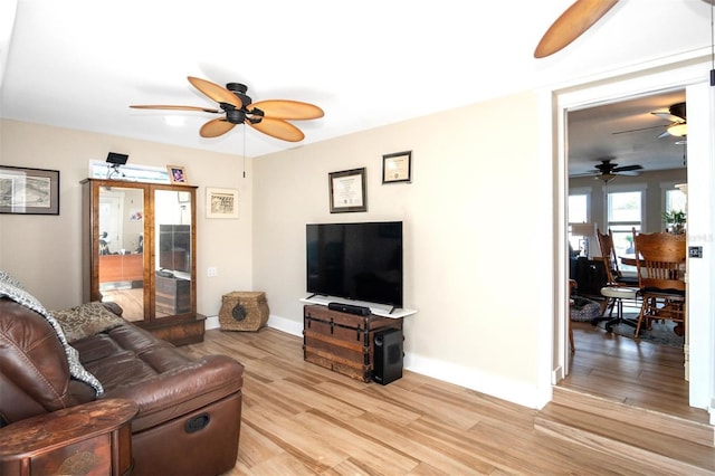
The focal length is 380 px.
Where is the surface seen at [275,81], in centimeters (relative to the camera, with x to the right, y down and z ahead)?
(-59, -114, 274)

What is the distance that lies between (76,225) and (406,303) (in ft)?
11.7

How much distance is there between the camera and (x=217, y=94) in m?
2.28

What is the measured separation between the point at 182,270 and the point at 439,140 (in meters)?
3.22

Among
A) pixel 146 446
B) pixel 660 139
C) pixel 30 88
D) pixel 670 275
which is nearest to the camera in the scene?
pixel 146 446

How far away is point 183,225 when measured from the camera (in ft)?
14.5

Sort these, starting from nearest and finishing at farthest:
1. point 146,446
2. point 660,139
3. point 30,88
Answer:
point 146,446
point 30,88
point 660,139

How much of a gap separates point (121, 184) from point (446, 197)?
10.9ft

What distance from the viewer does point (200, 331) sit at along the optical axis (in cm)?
446

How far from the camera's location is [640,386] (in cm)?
270

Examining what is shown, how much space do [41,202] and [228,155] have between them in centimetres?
213

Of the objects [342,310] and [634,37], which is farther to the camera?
[342,310]

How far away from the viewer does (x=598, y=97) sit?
8.70 ft

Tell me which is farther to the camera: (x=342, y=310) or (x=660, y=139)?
(x=660, y=139)

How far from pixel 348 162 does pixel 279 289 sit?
6.51ft

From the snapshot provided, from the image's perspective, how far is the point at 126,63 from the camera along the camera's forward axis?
8.03 feet

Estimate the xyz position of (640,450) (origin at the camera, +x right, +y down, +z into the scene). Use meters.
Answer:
(1.59, 1.20, 2.13)

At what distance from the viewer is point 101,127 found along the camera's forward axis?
13.0ft

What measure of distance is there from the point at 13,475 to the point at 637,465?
2.81 metres

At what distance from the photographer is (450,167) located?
3.28 m

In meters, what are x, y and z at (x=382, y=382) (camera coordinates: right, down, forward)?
(0.21, 1.23, 3.21)

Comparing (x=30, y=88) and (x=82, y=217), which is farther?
(x=82, y=217)

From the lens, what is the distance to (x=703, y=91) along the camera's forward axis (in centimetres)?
231
